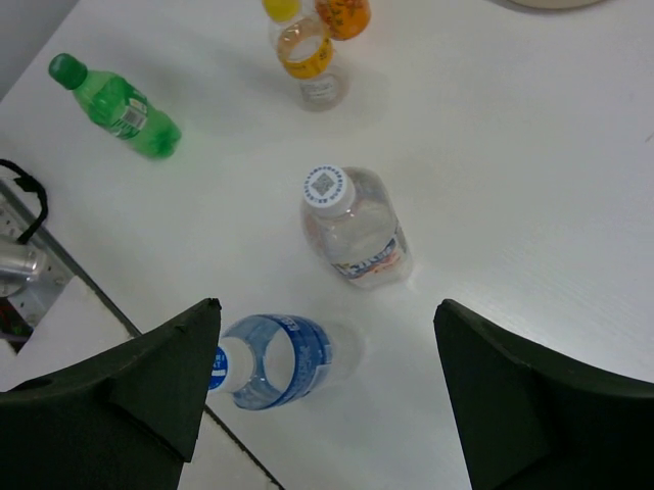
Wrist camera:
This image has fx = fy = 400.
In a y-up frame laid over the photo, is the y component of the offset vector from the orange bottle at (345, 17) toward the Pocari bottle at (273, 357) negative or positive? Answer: negative
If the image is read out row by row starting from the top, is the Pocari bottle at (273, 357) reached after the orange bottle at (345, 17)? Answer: yes
